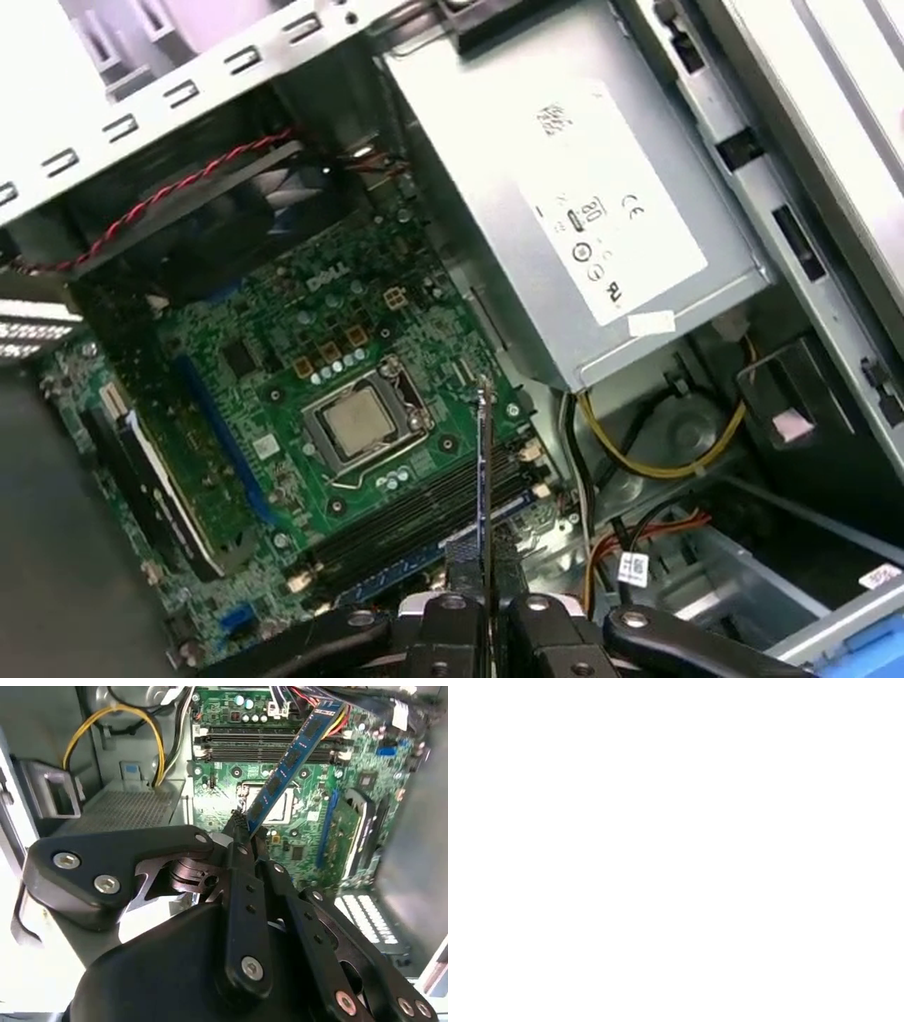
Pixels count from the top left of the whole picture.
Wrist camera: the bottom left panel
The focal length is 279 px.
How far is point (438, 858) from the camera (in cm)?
27.5
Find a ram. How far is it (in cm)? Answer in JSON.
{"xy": [290, 764], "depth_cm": 15.3}
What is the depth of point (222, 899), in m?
0.091
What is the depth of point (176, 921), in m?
0.076
